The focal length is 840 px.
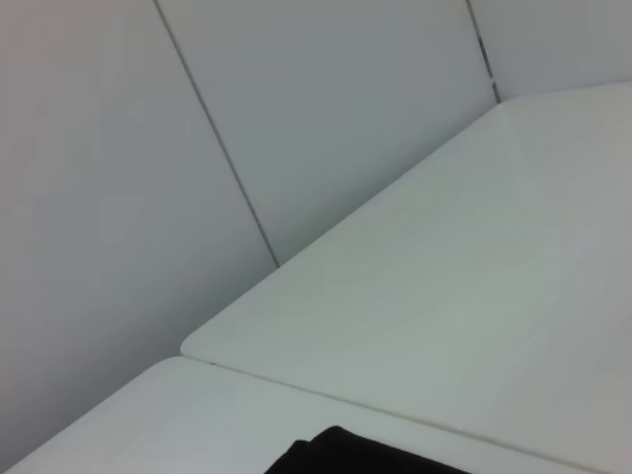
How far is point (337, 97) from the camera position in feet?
3.276

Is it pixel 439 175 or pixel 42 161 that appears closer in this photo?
pixel 42 161

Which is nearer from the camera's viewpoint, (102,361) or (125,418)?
(125,418)

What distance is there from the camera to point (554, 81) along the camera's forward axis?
1.070 metres

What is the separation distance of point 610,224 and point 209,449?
37.9 centimetres

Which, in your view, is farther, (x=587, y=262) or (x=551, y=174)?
(x=551, y=174)

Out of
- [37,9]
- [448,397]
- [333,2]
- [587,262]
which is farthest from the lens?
[333,2]

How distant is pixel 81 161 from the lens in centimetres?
84.0

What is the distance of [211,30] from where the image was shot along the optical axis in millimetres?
899

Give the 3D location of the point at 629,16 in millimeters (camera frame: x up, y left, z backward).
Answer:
(240, -342, -957)

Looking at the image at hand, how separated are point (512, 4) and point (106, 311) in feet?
1.965

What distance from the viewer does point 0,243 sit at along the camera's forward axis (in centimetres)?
80.9

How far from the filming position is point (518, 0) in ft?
3.397

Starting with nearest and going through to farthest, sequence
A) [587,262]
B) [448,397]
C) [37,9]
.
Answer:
[448,397] → [587,262] → [37,9]

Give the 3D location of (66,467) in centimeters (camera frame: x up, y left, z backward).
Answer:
(-19.7, 21.3, -71.2)

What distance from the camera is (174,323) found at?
0.917m

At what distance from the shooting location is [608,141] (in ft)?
2.897

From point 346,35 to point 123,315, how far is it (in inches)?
16.10

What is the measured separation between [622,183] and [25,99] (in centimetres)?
55.7

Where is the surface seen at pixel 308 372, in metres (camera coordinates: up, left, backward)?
(-0.112, 0.006, -0.694)

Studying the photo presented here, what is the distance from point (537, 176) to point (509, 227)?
0.348 feet

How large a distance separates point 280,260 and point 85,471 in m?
0.367

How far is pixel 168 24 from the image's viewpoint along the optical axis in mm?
871
